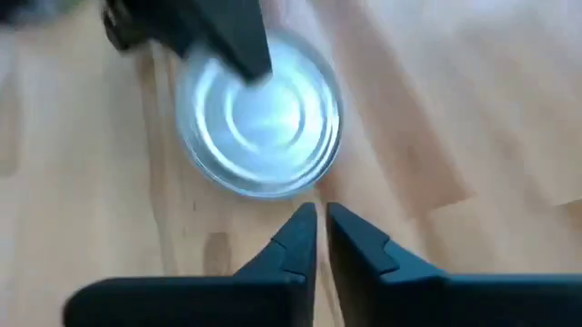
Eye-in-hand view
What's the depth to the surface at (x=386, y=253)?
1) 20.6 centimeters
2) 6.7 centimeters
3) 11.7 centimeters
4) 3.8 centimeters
2) 6.7 centimeters
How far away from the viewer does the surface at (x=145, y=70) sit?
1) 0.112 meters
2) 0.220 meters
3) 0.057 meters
2) 0.220 meters
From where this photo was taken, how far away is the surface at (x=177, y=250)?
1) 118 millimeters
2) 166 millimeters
2) 166 millimeters
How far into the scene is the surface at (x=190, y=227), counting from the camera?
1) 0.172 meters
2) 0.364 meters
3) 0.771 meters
1) 0.172 meters
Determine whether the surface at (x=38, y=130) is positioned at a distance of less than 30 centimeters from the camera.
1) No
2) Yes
2) Yes
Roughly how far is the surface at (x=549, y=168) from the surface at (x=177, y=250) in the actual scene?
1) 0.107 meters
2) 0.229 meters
2) 0.229 meters
